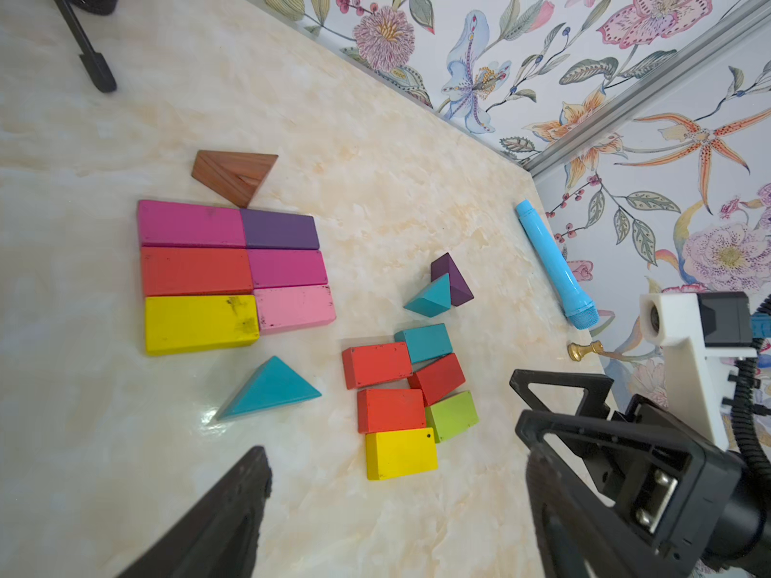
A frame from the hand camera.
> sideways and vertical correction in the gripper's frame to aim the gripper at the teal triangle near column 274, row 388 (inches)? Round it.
left 3 inches / down 2 inches
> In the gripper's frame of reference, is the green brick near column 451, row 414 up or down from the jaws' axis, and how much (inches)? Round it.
down 6 inches
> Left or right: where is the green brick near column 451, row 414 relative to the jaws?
right
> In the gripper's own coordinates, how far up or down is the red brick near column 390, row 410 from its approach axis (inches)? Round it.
down 5 inches
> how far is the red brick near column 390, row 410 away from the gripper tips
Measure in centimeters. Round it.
17 centimeters
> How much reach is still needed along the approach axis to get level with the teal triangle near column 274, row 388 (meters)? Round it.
0.09 meters
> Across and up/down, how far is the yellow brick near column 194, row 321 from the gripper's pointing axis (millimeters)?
left 124 millimeters / down 21 millimeters
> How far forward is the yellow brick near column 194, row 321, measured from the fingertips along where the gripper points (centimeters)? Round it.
10 centimeters
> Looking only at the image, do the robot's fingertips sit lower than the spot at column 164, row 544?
no
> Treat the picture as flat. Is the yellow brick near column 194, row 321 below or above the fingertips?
above
